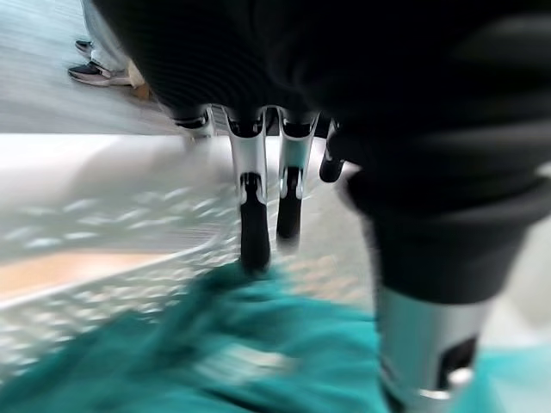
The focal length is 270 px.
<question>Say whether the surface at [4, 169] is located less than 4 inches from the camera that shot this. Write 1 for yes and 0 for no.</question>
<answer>0</answer>
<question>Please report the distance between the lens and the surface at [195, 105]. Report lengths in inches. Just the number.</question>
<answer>3.2</answer>
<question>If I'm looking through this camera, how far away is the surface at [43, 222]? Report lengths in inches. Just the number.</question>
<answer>4.5</answer>
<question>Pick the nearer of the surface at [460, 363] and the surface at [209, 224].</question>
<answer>surface at [460, 363]</answer>
